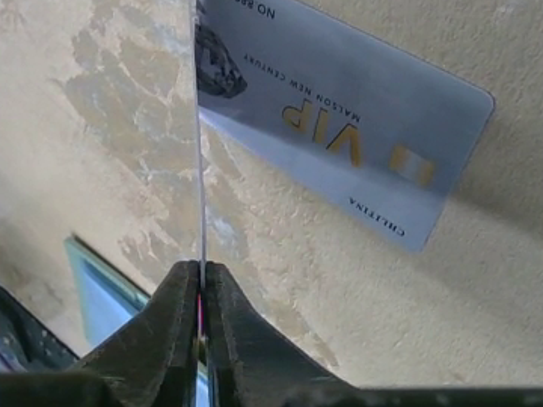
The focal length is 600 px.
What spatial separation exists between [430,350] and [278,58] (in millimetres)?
98

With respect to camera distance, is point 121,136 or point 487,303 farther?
point 121,136

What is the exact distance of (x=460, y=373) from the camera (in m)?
0.180

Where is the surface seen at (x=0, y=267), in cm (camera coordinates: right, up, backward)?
(-22.5, -5.3, -47.2)

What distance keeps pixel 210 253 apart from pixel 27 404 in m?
0.205

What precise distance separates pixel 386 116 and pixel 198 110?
0.228 feet

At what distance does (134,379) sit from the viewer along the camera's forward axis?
0.075 meters

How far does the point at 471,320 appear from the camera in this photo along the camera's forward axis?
16.7 centimetres

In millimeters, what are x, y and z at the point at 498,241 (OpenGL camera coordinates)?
(53, -9, -147)

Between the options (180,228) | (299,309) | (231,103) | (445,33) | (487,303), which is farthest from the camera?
(180,228)

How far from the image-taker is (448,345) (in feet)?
0.581

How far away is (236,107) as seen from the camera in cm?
18.1

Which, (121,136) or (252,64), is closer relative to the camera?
(252,64)

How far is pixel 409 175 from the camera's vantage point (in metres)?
0.153

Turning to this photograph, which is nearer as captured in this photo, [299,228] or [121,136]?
[299,228]

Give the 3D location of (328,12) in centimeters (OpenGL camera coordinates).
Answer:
(1.3, 4.5, -14.3)

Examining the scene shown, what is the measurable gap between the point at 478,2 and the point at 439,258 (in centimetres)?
6.8

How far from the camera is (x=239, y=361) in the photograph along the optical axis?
8.5 centimetres

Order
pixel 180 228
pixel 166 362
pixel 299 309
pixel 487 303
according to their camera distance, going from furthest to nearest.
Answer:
pixel 180 228 → pixel 299 309 → pixel 487 303 → pixel 166 362

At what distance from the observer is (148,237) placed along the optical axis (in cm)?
26.5

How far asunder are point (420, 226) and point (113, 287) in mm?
192

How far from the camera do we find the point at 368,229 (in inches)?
6.83

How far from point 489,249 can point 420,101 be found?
0.133ft
